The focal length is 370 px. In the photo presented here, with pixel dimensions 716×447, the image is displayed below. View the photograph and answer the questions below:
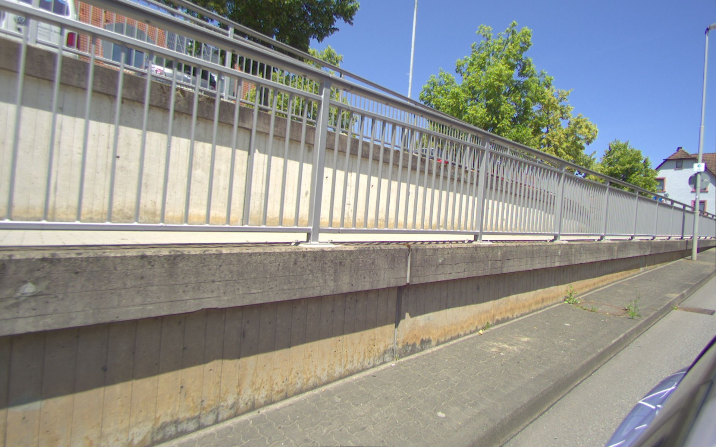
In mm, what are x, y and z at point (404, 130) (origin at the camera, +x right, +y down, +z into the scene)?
(493, -811, 3531)

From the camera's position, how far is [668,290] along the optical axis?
7.19 meters

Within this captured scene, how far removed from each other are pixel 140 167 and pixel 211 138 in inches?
42.7

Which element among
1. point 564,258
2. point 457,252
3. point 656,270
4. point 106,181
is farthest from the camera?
point 656,270

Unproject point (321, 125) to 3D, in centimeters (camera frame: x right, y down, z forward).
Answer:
(-25, -70, 287)

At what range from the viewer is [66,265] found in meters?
1.74

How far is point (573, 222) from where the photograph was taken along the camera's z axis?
6458 mm

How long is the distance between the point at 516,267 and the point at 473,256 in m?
1.02

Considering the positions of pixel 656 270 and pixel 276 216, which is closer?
pixel 276 216

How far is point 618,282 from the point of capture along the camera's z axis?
783 cm

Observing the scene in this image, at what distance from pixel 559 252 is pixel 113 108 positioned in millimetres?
6665

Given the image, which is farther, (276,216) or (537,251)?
(276,216)

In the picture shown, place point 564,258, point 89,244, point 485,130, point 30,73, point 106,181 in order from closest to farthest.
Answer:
point 30,73 < point 89,244 < point 485,130 < point 106,181 < point 564,258

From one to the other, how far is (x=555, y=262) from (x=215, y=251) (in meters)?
5.08

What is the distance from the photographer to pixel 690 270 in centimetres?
985

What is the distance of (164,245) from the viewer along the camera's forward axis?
7.28ft

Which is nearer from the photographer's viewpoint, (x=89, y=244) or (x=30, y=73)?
(x=30, y=73)

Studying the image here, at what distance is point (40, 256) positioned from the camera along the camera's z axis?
1693 millimetres

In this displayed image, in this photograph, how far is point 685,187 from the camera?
45.3m

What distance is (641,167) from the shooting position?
33743 millimetres

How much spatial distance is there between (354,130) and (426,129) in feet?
3.31

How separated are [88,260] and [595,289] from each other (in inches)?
309

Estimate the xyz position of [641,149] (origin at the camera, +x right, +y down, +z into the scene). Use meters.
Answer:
(26.55, -6.14, 34.05)
